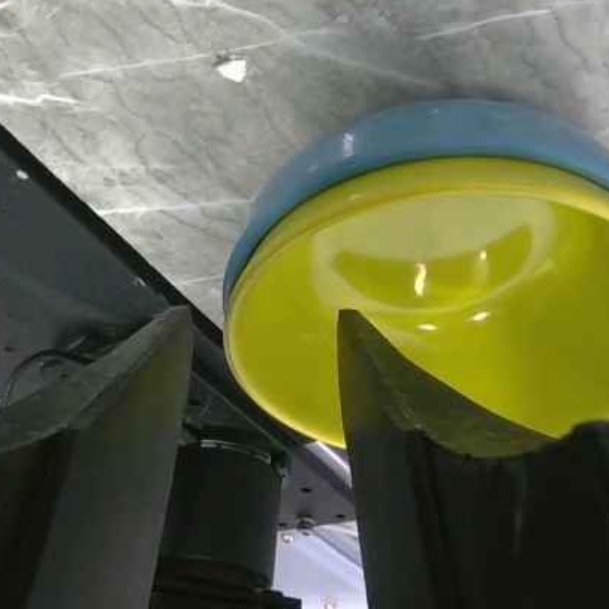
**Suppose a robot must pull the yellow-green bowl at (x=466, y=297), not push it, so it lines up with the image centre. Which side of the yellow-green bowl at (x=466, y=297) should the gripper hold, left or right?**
Left

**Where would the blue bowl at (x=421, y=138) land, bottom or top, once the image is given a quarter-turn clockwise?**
Bottom

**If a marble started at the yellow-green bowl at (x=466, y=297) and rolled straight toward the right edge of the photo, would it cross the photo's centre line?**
No

